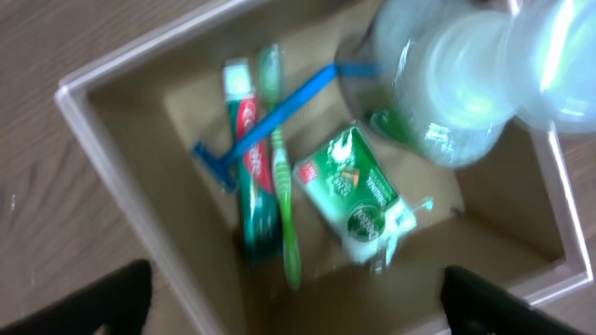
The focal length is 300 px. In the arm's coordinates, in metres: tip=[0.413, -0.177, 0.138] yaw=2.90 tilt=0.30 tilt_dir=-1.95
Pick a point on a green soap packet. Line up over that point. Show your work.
Green soap packet: at (365, 209)
Where the gripper would land: (291, 184)
Gap right in the image ≈ 0.052 m
Gap up in the image ≈ -0.015 m
Image right, in the arm's axes = (cos(yaw), sin(yaw)) = (cos(2.90), sin(2.90)) = (-0.971, 0.239)
Image up, in the arm's axes = (-sin(yaw), cos(yaw)) = (-0.239, -0.971)
Move = gap right × image right + gap up × image up = 0.052 × (-0.971, 0.239) + (-0.015) × (-0.239, -0.971) = (-0.047, 0.027) m
New position = tip + move = (0.413, -0.177) + (-0.047, 0.027) = (0.366, -0.150) m
Distance to move = √((-0.047)² + 0.027²) = 0.054 m
Lined up before the move (within 0.02 m)? 0.054 ≥ 0.02, so no
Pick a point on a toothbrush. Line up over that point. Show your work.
Toothbrush: at (270, 61)
Where the gripper would land: (291, 184)
Gap right in the image ≈ -0.014 m
Gap up in the image ≈ 0.087 m
Image right, in the arm's axes = (cos(yaw), sin(yaw)) = (cos(2.90), sin(2.90)) = (-0.971, 0.239)
Image up, in the arm's axes = (-sin(yaw), cos(yaw)) = (-0.239, -0.971)
Move = gap right × image right + gap up × image up = -0.014 × (-0.971, 0.239) + 0.087 × (-0.239, -0.971) = (-0.007, -0.088) m
New position = tip + move = (0.413, -0.177) + (-0.007, -0.088) = (0.406, -0.265) m
Distance to move = √((-0.007)² + (-0.088)²) = 0.088 m
Lined up before the move (within 0.02 m)? 0.088 ≥ 0.02, so no
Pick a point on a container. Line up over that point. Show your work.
Container: at (142, 101)
Where the gripper would land: (291, 184)
Gap right in the image ≈ -0.094 m
Gap up in the image ≈ 0.058 m
Image right, in the arm's axes = (cos(yaw), sin(yaw)) = (cos(2.90), sin(2.90)) = (-0.971, 0.239)
Image up, in the arm's axes = (-sin(yaw), cos(yaw)) = (-0.239, -0.971)
Move = gap right × image right + gap up × image up = -0.094 × (-0.971, 0.239) + 0.058 × (-0.239, -0.971) = (0.077, -0.079) m
New position = tip + move = (0.413, -0.177) + (0.077, -0.079) = (0.490, -0.256) m
Distance to move = √(0.077² + (-0.079)²) = 0.110 m
Lined up before the move (within 0.02 m)? 0.110 ≥ 0.02, so no
